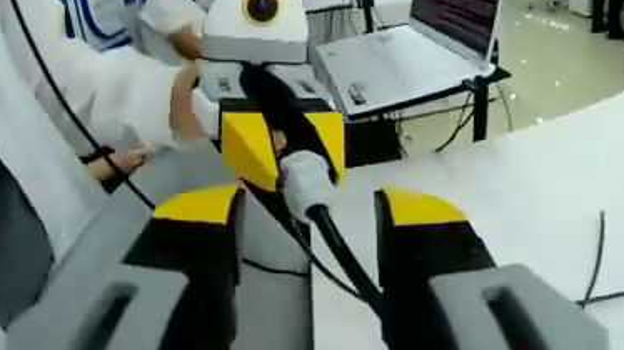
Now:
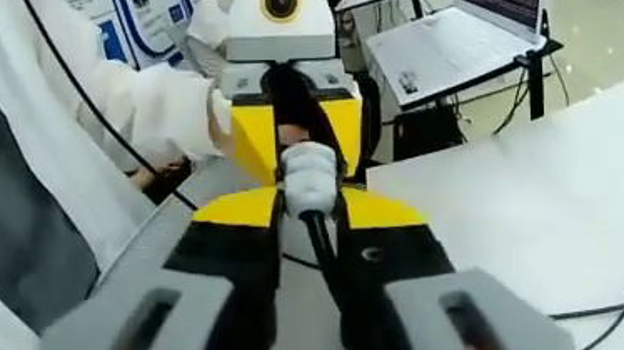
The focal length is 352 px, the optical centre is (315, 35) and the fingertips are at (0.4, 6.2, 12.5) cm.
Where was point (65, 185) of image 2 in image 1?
[25, 166]
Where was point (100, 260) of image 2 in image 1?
[56, 247]
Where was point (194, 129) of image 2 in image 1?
[153, 118]
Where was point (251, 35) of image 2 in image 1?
[229, 35]
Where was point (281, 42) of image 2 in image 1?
[257, 44]
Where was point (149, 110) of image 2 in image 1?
[109, 94]
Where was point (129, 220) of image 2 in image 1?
[82, 207]
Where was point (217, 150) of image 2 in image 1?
[173, 142]
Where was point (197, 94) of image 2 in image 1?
[162, 83]
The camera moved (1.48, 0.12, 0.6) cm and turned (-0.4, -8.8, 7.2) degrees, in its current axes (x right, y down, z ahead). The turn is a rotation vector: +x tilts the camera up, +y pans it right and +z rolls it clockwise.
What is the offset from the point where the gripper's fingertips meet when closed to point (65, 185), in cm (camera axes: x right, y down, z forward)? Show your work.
Same point in image 1: (25, 166)
Lens distortion: too large to triangulate
Estimated depth ~ 19.5 cm
Right of the camera ~ -18.5 cm
Down from the camera ~ 11.2 cm
Offset = (right, down, depth) - fingertips = (-18.5, 11.2, 19.5) - (0.4, 6.2, 12.5) = (-18.9, 5.0, 7.0) cm
Would closing now pinch that exact spot? no
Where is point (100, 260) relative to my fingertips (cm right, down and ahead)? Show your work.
Same point in image 1: (56, 247)
Lens distortion: too large to triangulate
Estimated depth ~ 18.6 cm
Right of the camera ~ -16.1 cm
Down from the camera ~ 17.0 cm
Offset = (right, down, depth) - fingertips = (-16.1, 17.0, 18.6) - (0.4, 6.2, 12.5) = (-16.5, 10.8, 6.1) cm
Would closing now pinch that exact spot? no
